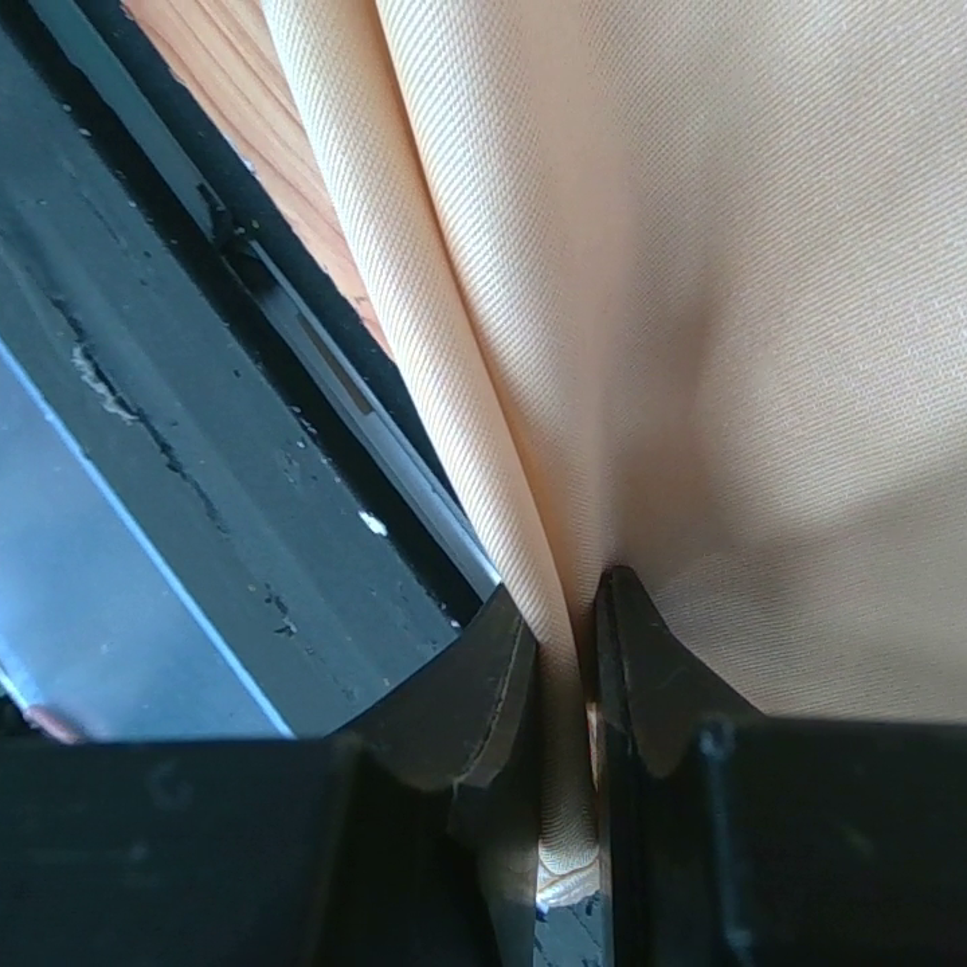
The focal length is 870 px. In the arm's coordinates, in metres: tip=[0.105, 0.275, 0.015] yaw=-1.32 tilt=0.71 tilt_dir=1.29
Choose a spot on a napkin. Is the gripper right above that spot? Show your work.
Napkin: pixel (932, 404)
Spot straight below the gripper: (582, 567)
Offset right in the image: about 0.052 m
Offset up in the image: about 0.047 m
Image right, in the arm's axes = (cos(yaw), sin(yaw)) = (cos(-1.32), sin(-1.32)) = (0.248, -0.969)
Image up, in the arm's axes = (-sin(yaw), cos(yaw)) = (0.969, 0.248)
Move = offset right * image right + offset up * image up = 0.052 * (0.248, -0.969) + 0.047 * (0.969, 0.248) = (0.058, -0.039) m
New position = tip + move = (0.105, 0.275) + (0.058, -0.039) = (0.163, 0.236) m
Length of the move = sqrt(0.058^2 + (-0.039)^2) = 0.070 m
Lined up (within 0.02 m)? 0.070 >= 0.02, so no
